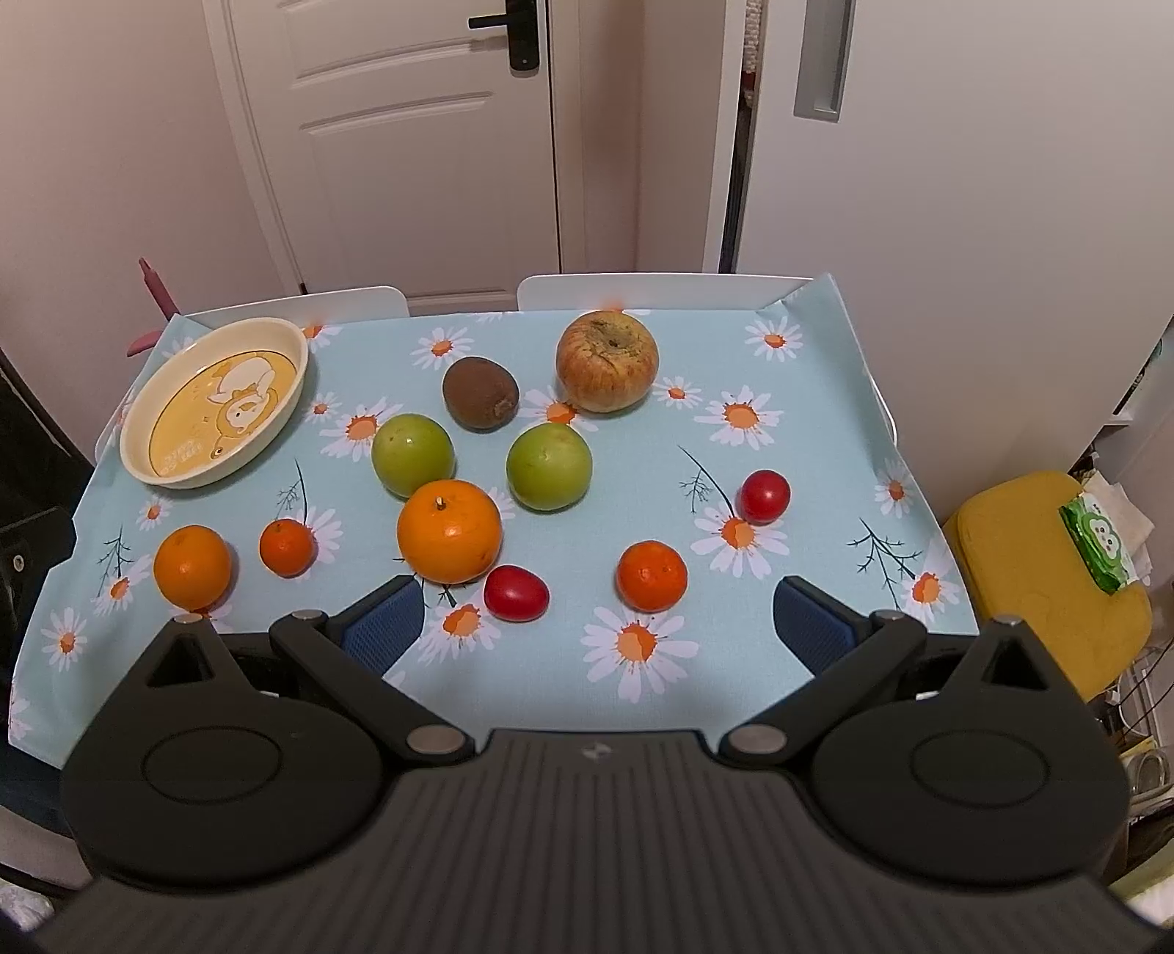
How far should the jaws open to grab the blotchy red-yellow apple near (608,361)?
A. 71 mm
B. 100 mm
A
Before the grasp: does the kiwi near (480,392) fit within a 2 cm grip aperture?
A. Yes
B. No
B
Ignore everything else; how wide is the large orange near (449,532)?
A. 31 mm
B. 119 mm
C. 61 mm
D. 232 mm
C
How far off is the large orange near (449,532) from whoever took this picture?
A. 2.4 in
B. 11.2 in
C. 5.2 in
B
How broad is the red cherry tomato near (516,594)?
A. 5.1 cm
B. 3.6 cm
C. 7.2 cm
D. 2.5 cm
B
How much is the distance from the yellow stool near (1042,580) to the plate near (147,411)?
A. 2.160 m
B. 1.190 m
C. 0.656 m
B
